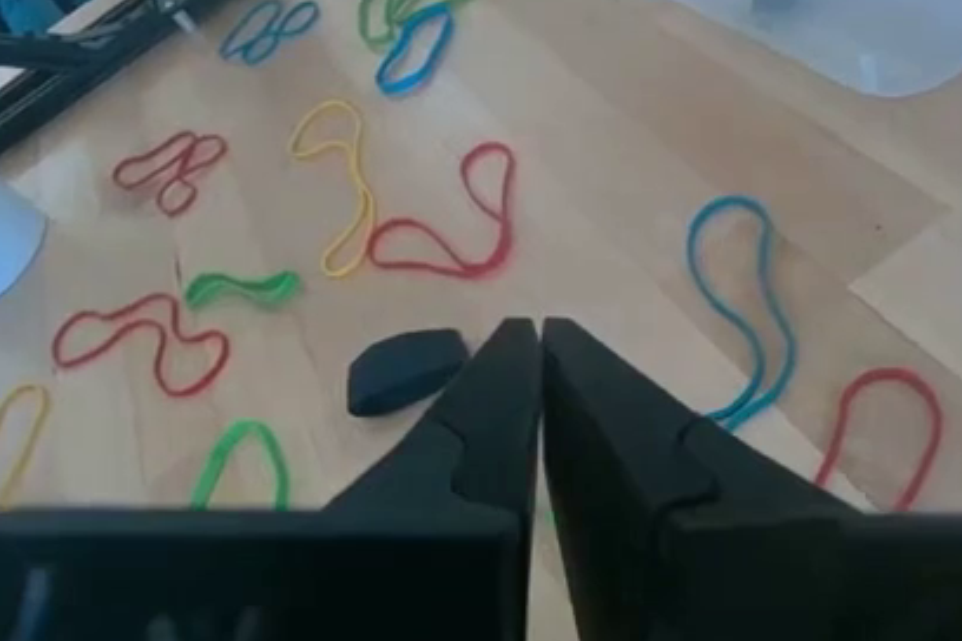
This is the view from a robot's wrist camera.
Going sideways from the right border of the picture to the red strip seen at column 116, row 316, would the path cross the small black block seen at column 404, row 368's horizontal position?
A) yes
B) no
A
Reading this photo right to left, which comes first, the small black block seen at column 404, row 368 or the red strip seen at column 116, row 316?
A) the small black block
B) the red strip
A
